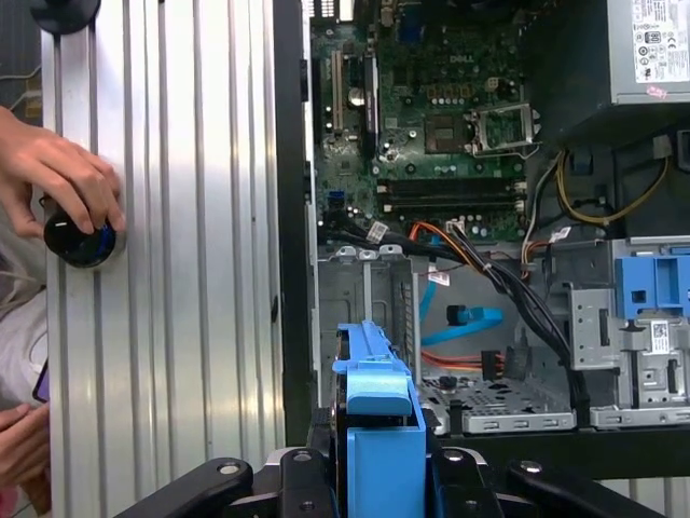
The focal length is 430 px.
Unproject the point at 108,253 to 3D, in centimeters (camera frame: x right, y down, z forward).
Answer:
(-25.1, -1.2, 45.6)

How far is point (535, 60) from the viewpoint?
44.8 cm

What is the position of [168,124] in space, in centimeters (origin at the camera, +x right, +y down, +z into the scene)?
(-19.8, -15.8, 48.4)

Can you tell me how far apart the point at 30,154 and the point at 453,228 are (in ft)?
1.40

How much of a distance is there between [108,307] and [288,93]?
329mm

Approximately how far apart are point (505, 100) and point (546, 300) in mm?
221

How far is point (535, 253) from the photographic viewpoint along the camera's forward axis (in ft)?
1.43

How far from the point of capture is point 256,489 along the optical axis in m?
0.11

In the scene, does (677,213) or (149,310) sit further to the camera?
(149,310)

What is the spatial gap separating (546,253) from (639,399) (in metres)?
0.14

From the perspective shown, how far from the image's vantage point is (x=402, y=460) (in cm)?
11.6

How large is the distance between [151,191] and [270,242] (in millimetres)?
146

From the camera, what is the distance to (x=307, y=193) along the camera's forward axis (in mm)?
313

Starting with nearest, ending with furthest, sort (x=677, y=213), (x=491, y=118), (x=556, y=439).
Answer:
(x=556, y=439) < (x=677, y=213) < (x=491, y=118)

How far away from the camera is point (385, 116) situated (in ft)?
1.53

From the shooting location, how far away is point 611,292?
0.32 meters

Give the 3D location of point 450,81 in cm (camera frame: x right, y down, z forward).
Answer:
(11.8, -20.0, 46.7)

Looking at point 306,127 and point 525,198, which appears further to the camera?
point 525,198

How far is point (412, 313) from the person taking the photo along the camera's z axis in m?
0.34

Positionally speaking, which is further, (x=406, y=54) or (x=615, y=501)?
(x=406, y=54)

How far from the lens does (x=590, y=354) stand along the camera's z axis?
1.045 ft

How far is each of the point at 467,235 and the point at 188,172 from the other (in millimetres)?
319

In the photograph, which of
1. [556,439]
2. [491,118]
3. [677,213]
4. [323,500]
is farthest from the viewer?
[491,118]
